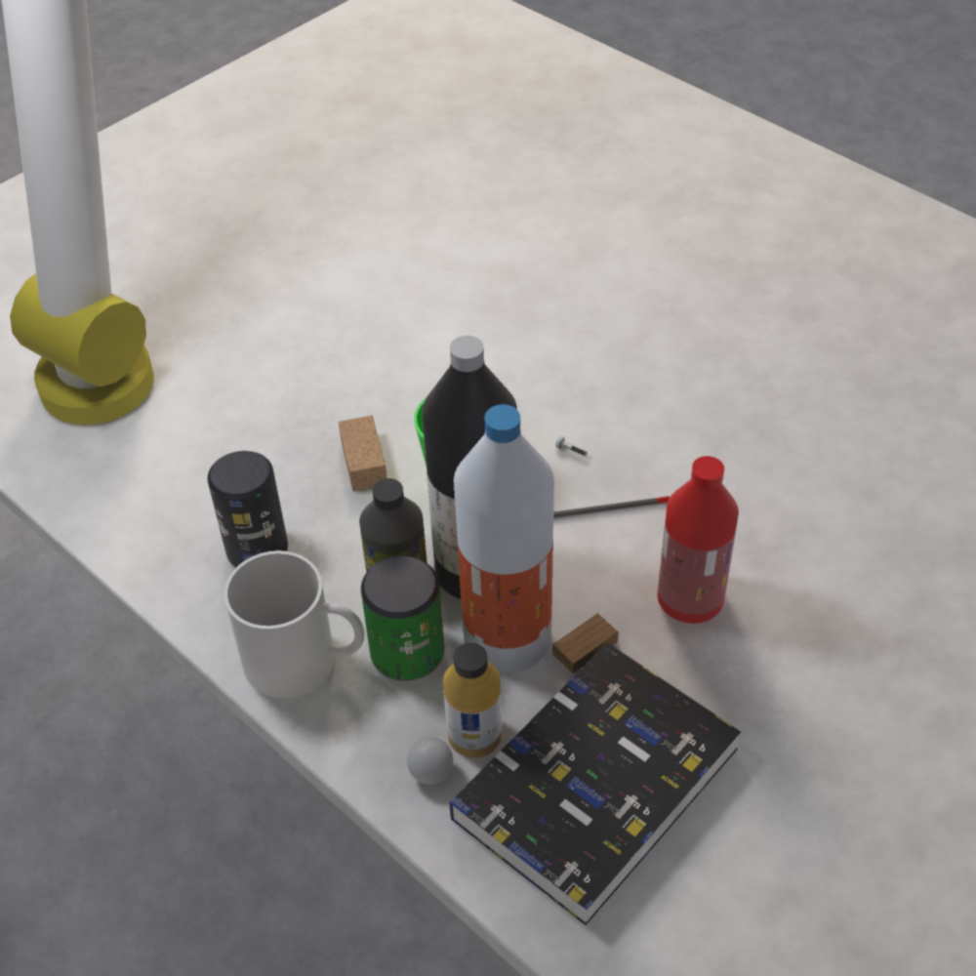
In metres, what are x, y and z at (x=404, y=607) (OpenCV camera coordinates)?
(-0.077, 0.110, 1.307)

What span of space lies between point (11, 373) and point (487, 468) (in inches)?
29.78

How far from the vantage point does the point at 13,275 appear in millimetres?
1811

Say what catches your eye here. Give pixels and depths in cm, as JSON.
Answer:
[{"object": "can", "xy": [403, 617], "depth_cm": 130.4}, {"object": "ball", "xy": [429, 760], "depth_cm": 128.0}]

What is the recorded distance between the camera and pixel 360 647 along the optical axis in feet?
4.482

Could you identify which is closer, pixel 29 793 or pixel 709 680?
pixel 709 680

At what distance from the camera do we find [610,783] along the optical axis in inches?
50.01

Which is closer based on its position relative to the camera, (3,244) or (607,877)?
(607,877)

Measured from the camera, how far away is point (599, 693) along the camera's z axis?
1334 millimetres

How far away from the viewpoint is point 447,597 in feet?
4.763

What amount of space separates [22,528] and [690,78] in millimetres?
2090

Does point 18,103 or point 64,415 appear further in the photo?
point 64,415

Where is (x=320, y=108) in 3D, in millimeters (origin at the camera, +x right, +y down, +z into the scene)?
(-241, -546, 2045)

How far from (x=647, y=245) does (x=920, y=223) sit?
35.7cm

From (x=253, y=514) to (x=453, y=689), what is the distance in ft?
0.965

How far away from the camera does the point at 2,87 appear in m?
3.784

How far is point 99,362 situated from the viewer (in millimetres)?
1571

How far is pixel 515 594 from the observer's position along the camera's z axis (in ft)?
4.256
